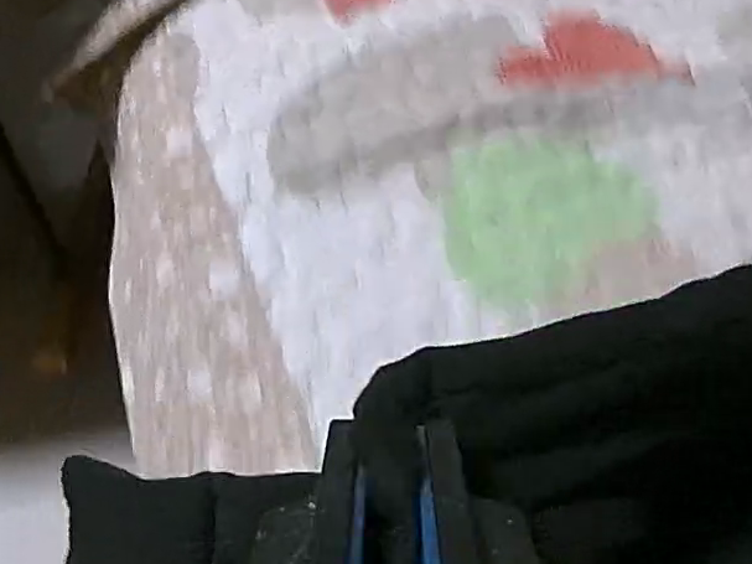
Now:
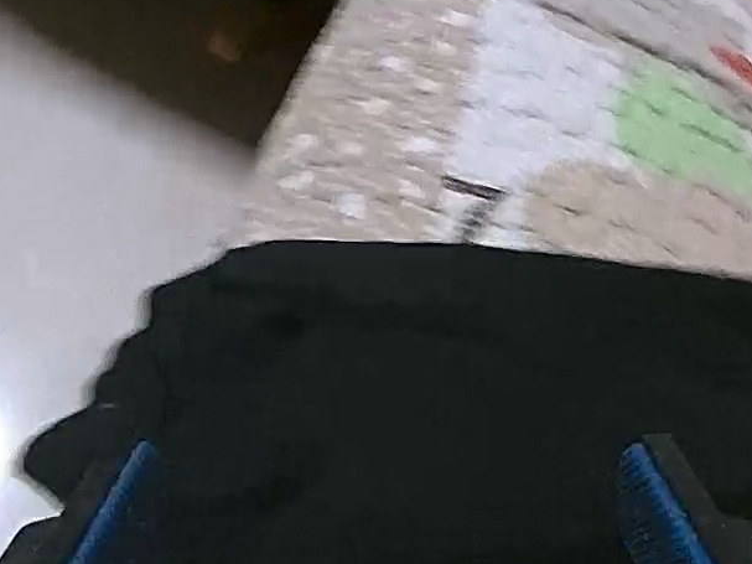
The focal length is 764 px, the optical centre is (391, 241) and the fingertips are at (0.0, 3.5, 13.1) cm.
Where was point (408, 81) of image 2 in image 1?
[229, 402]
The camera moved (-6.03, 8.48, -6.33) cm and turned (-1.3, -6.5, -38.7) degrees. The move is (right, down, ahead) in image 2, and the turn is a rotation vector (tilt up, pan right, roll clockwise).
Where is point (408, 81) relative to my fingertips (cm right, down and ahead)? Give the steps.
Same point in image 1: (229, 402)
Lens distortion: small
Corrected for the turn = (229, 402) rotated by (1.3, 6.5, 38.7) degrees = (255, 277)
Parallax in y = 277 − 81 = 196 px
Pixels from centre = 277 − 241 = 36 px
Depth = (focal length × move down − pixels from centre × move ahead) ÷ parallax = (764 × 8.48 − 36 × (-6.33)) ÷ 196 = (6478.72 − (-227.88)) ÷ 196 = 6706.6 ÷ 196 = 34.2 cm
Right of the camera ≈ 0.7 cm
Down from the camera ≈ -7.3 cm
From the fingertips = (right, down, depth) − fingertips = (0.7, -7.3, 34.2) − (0.0, 3.5, 13.1) = (0.7, -10.8, 21.1) cm
Between the fingers? no
